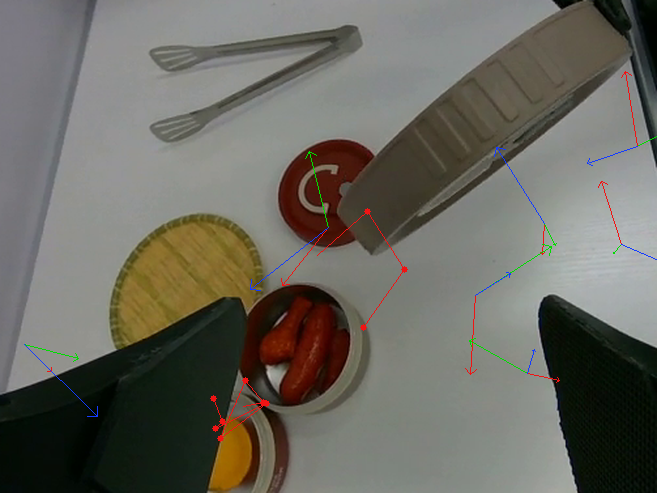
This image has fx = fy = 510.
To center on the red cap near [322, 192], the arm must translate left.
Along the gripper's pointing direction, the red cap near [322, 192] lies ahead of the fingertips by 11.9 inches.
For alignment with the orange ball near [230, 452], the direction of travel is left.
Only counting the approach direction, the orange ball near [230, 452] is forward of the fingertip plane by 2.5 inches.
